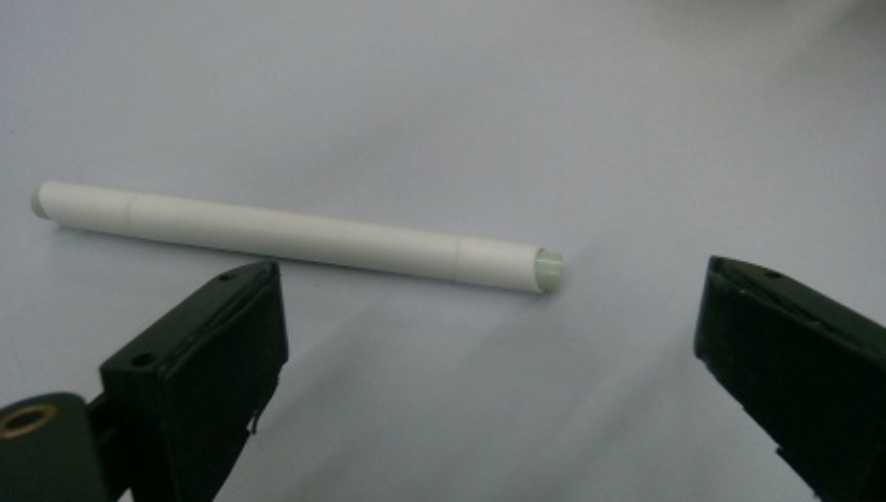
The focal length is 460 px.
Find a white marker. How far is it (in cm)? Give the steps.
Pixel: (500, 264)
Opposite edges: (32, 201), (560, 272)
Apparent span = √((560 - 32)² + (272 - 201)²) = 533 px
Actual span ≈ 14.7 cm
Depth = focal length × actual span / apparent span = 460 × 14.7 / 533 = 12.7 cm
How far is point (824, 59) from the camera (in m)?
0.17
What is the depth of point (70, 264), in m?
0.13
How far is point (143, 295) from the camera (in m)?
0.13
